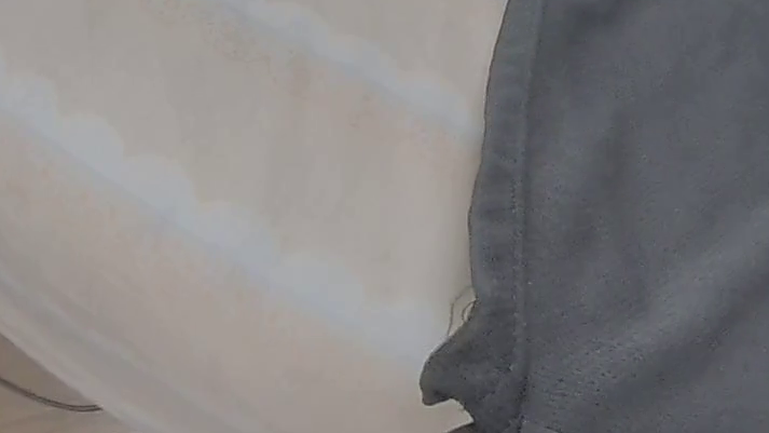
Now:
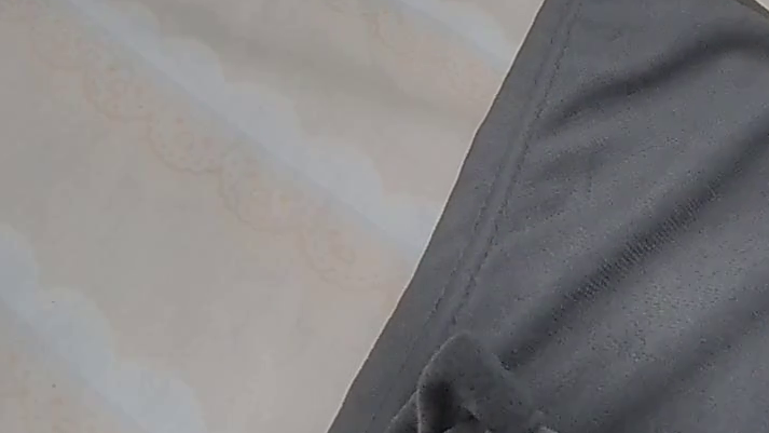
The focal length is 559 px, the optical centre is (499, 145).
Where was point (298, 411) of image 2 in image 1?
[457, 71]
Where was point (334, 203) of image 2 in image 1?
out of view
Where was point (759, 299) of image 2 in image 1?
[723, 42]
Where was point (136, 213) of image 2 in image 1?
out of view
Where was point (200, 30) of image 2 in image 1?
out of view
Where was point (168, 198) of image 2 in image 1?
out of view
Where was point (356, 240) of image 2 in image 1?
out of view
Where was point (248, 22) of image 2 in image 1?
out of view
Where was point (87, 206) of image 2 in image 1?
out of view
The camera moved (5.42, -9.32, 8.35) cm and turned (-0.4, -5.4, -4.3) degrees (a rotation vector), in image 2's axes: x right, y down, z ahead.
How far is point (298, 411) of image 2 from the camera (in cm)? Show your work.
Match in image 1: (457, 71)
Lens distortion: too large to triangulate
Depth by eye ~ 12.2 cm
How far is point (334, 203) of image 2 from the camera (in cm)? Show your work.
Match in image 1: out of view, so can't triangulate
Depth by eye ~ 15.1 cm
